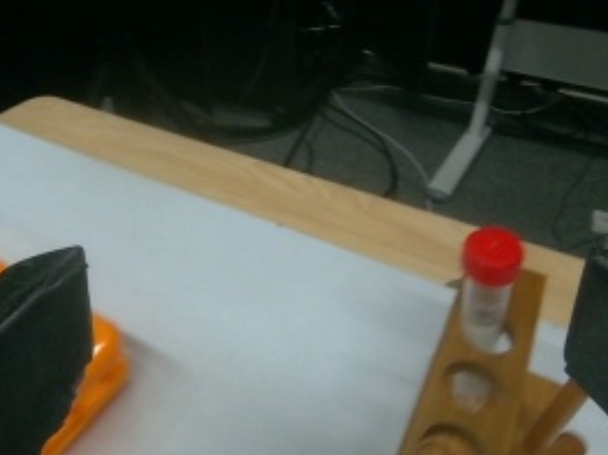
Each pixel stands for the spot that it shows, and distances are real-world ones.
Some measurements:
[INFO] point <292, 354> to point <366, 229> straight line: 0.15 m.
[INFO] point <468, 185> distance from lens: 1.50 m.
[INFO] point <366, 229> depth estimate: 0.42 m.
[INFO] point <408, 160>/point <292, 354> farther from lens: Point <408, 160>.
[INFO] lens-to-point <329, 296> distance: 0.34 m.
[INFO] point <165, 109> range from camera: 1.56 m.
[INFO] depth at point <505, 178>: 1.53 m.
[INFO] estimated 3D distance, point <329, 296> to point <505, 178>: 1.34 m.
